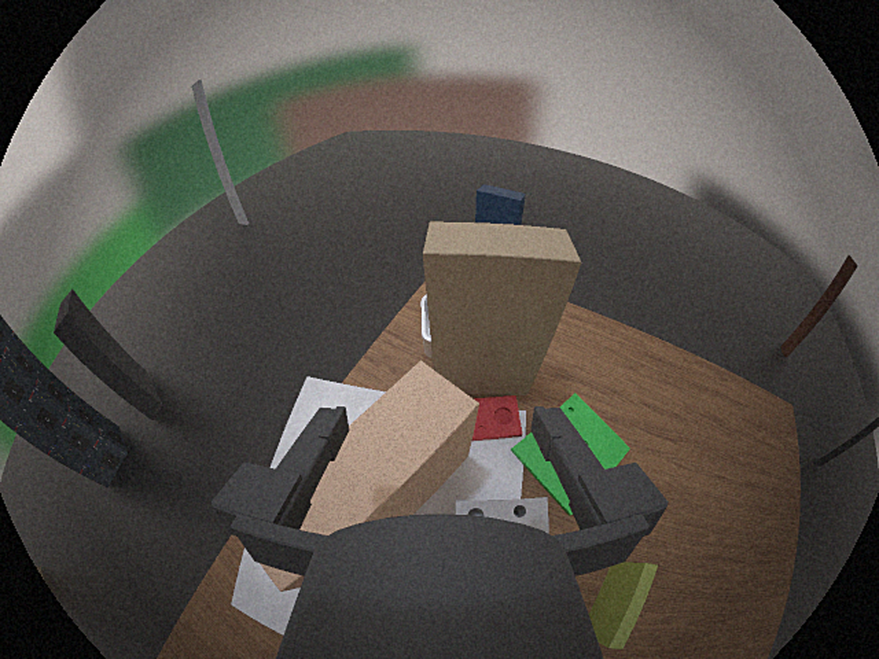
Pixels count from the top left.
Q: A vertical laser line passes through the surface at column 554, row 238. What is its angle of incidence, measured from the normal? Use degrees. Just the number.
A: 0
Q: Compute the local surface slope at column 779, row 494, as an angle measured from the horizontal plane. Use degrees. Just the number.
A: 0
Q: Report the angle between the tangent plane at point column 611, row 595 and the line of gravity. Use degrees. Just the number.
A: 0
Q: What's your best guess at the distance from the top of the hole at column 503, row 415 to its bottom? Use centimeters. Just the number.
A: 0.8
